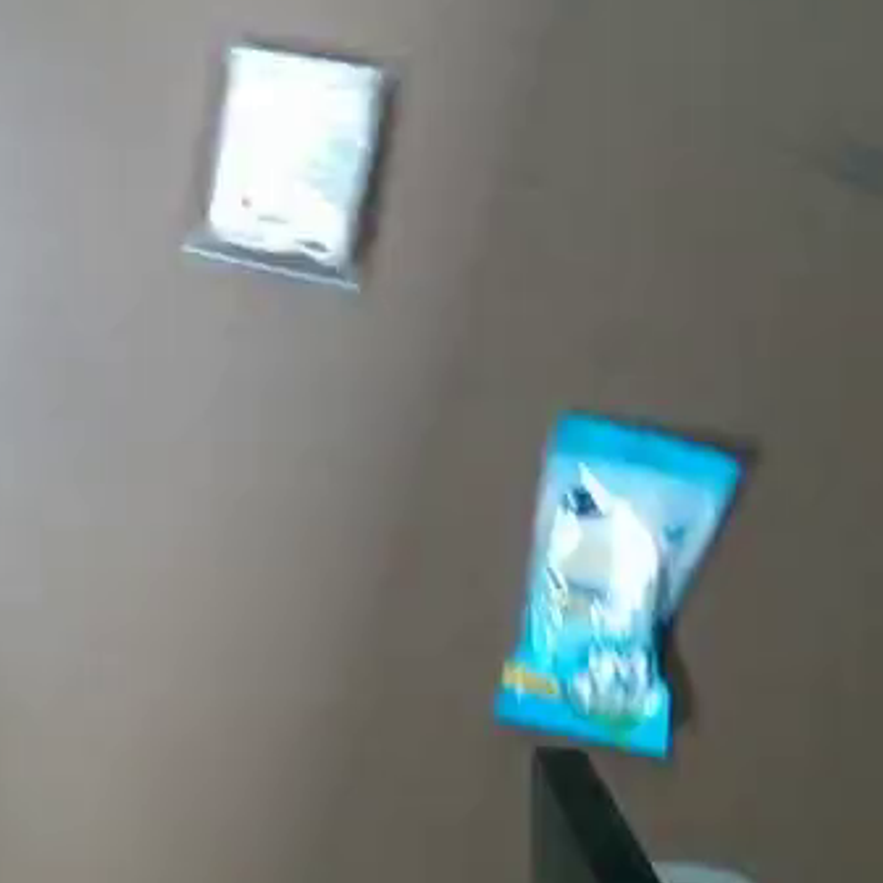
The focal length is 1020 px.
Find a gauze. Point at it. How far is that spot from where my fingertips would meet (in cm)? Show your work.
Where the fingertips would meet: at (242, 760), depth: about 15.6 cm
Gauze: at (295, 161), depth: about 51.7 cm
Forward = object depth - fingertip depth = 51.7 - 15.6 = 36.1 cm
Right of the fingertips: about 0.7 cm
Down from the fingertips: about -17.8 cm
Total distance = sqrt(forward^2 + right^2 + down^2) = sqrt(36.1^2 + 0.7^2 + (-17.8)^2) = 40.3 cm
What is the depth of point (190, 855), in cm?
61.3
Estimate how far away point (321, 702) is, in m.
0.586
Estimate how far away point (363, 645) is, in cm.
57.7
